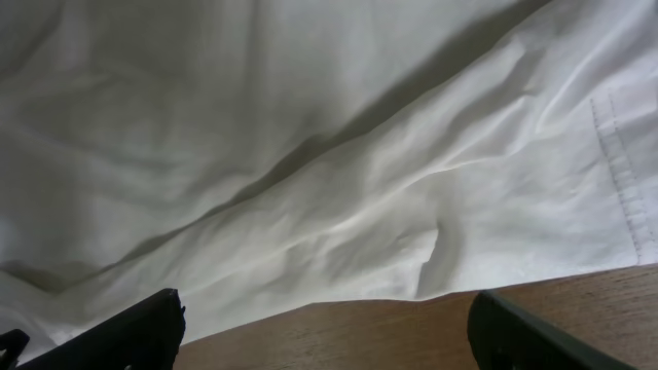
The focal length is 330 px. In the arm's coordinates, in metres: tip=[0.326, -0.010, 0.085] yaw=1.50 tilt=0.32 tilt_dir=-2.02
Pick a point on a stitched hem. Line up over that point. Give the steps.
Stitched hem: pixel (617, 163)
Going straight down, the gripper lands at: (377, 198)
Error right in the picture ≈ 0.101 m
Error up in the picture ≈ 0.028 m
Picture right, in the arm's axes = (cos(yaw), sin(yaw)) = (cos(1.50), sin(1.50)) = (0.071, 0.997)
Picture up, in the arm's axes = (-sin(yaw), cos(yaw)) = (-0.997, 0.071)
Move = error right × picture right + error up × picture up = 0.101 × (0.071, 0.997) + 0.028 × (-0.997, 0.071) = (-0.021, 0.103) m
New position = tip + move = (0.326, -0.010) + (-0.021, 0.103) = (0.305, 0.093) m
Length of the move = √((-0.021)² + 0.103²) = 0.105 m
Already lined up (within 0.02 m)? 0.105 ≥ 0.02, so no
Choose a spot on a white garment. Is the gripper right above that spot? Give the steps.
White garment: pixel (339, 195)
Going straight down, the gripper lands at: (377, 198)
Error right in the picture ≈ -0.021 m
Error up in the picture ≈ 0.000 m
Picture right, in the arm's axes = (cos(yaw), sin(yaw)) = (cos(1.50), sin(1.50)) = (0.071, 0.997)
Picture up, in the arm's axes = (-sin(yaw), cos(yaw)) = (-0.997, 0.071)
Move = error right × picture right + error up × picture up = -0.021 × (0.071, 0.997) + 0.000 × (-0.997, 0.071) = (-0.001, -0.021) m
New position = tip + move = (0.326, -0.010) + (-0.001, -0.021) = (0.325, -0.031) m
Length of the move = √((-0.001)² + (-0.021)²) = 0.021 m
Lined up (within 0.02 m)? 0.021 ≥ 0.02, so no
